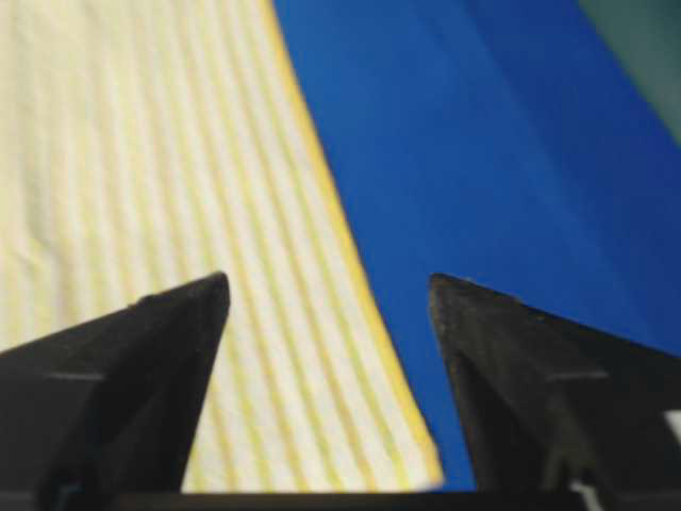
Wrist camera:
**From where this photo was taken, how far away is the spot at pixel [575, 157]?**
39.2 cm.

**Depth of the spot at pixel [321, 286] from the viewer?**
34.2 cm.

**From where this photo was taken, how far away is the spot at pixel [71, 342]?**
9.8 cm.

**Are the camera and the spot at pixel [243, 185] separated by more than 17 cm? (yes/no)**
Yes.

